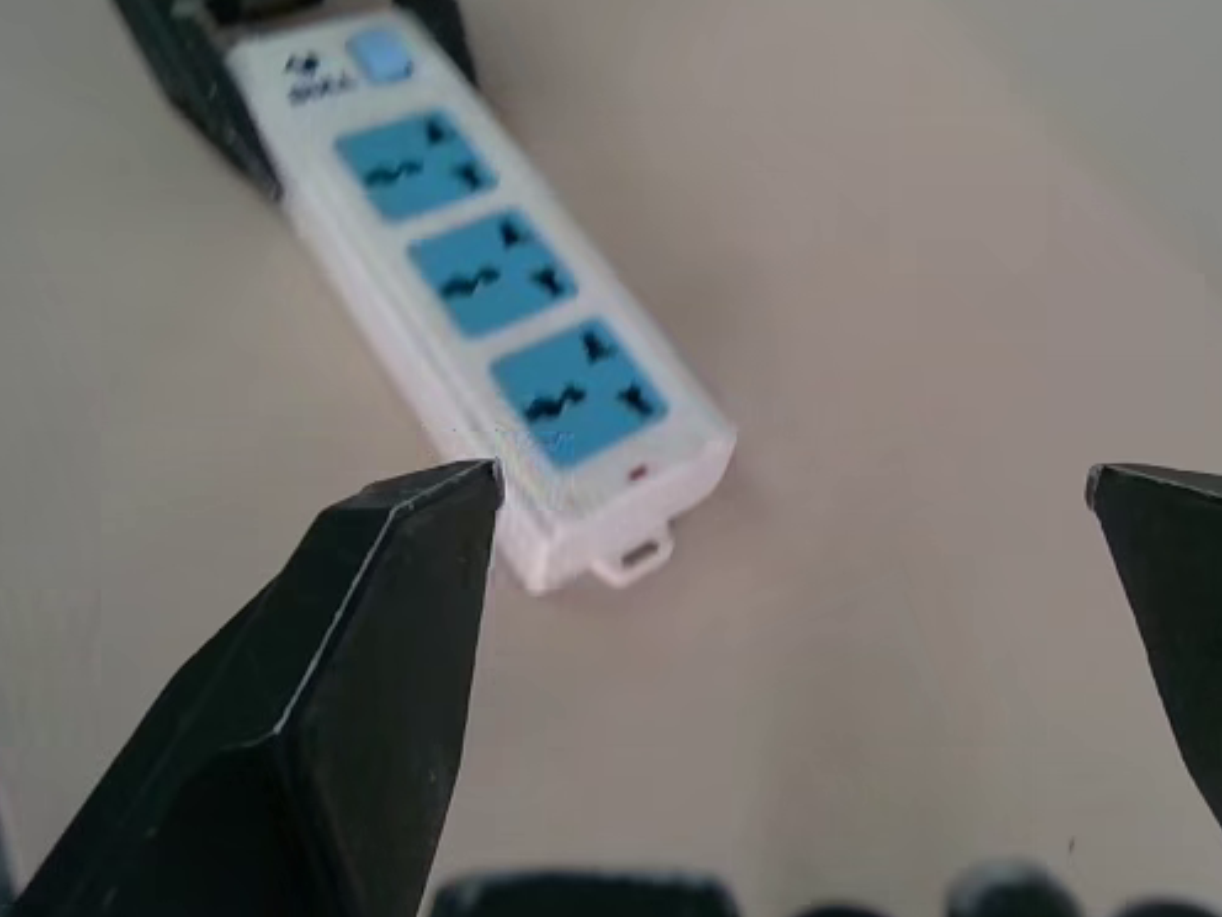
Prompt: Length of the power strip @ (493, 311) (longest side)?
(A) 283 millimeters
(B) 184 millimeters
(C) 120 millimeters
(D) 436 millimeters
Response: B

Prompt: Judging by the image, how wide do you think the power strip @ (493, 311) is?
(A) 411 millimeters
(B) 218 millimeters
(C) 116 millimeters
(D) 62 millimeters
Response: D

